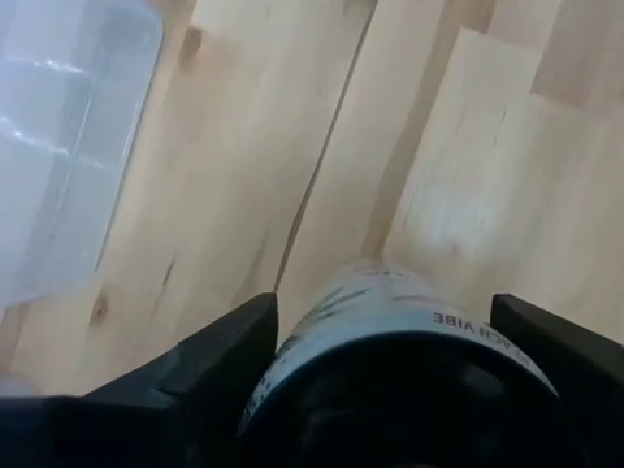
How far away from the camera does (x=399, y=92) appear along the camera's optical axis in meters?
0.210

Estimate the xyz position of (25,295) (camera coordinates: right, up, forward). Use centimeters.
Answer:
(-15.0, -3.3, 23.3)

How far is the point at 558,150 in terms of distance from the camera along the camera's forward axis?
20.2cm

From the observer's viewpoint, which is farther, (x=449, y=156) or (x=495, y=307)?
(x=449, y=156)

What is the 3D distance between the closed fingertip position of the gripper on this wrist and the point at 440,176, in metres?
0.121

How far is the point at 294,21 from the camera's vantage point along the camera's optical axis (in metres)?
0.216

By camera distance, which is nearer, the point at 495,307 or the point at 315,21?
the point at 495,307

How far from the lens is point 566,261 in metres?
0.202

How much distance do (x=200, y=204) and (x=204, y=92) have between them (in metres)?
0.057

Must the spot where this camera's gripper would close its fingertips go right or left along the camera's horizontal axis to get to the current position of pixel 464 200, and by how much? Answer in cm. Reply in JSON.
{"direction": "right", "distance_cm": 5.8}

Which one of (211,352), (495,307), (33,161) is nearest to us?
(211,352)

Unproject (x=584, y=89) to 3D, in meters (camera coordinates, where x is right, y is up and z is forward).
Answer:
(0.137, 0.073, 0.200)

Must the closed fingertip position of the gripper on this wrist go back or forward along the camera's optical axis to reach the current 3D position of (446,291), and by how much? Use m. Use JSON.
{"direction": "forward", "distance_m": 0.101}

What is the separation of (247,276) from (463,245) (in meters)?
0.111

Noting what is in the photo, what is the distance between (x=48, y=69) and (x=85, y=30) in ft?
0.091

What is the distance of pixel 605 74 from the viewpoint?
0.199 m

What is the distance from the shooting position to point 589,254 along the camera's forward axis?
20.1 centimetres

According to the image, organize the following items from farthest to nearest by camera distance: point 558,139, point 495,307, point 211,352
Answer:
point 558,139 > point 495,307 > point 211,352

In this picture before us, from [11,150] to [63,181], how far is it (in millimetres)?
32

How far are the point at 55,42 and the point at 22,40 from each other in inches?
0.67

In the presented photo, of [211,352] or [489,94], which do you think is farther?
[489,94]

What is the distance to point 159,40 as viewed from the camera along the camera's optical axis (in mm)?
223

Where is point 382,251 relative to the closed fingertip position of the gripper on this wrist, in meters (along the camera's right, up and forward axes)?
(0.017, 0.011, 0.104)

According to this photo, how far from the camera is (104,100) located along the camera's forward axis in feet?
0.744

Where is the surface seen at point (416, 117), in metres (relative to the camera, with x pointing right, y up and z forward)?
(0.053, 0.059, 0.210)

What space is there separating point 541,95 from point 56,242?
0.261 m

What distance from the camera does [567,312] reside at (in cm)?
20.2
